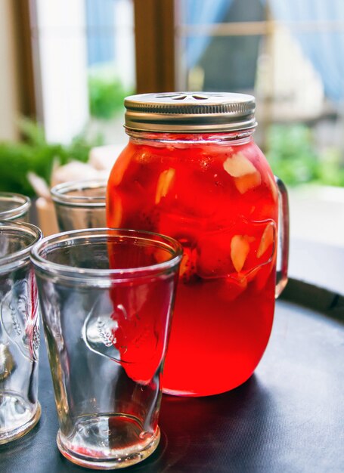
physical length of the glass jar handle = 8.7 centimetres.
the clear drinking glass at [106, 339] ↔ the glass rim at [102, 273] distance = 5.3 centimetres.
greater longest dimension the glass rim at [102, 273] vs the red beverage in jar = The red beverage in jar.
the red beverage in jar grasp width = 10.8 centimetres.
